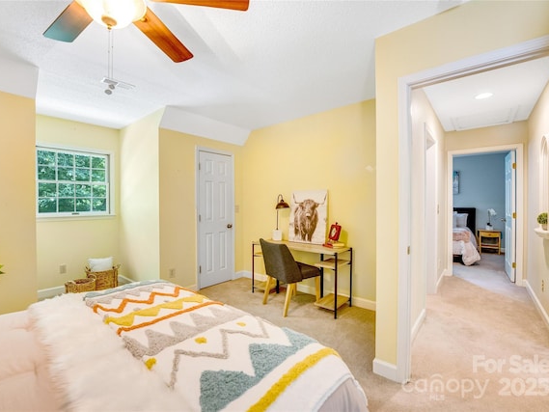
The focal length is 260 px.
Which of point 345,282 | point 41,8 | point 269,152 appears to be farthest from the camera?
point 269,152

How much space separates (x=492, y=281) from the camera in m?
4.10

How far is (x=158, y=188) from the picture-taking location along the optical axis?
3.22 metres

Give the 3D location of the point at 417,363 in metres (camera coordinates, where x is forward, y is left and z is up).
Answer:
(2.04, -1.10, -1.22)

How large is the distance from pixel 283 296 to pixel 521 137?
412cm

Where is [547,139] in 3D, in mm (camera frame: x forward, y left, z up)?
(2644, -2667, 653)

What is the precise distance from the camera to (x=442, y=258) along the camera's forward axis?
165 inches

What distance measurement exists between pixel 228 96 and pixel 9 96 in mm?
1968

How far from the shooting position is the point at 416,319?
2.50 m

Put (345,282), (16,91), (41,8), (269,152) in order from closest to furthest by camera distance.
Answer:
(41,8) < (16,91) < (345,282) < (269,152)

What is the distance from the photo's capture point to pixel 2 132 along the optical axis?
2.10 metres

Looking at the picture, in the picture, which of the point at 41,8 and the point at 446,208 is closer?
the point at 41,8

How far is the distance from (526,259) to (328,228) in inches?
115

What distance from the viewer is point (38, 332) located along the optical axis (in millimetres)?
1142

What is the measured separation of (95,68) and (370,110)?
2.84 metres

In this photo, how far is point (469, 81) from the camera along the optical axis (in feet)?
8.52

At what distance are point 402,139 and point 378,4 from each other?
84 centimetres

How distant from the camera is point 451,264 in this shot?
4.45 meters

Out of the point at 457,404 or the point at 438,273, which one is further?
the point at 438,273

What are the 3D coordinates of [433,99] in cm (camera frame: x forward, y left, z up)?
(304, -182, 122)

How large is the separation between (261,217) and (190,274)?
1.36m

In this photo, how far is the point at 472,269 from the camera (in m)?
4.77
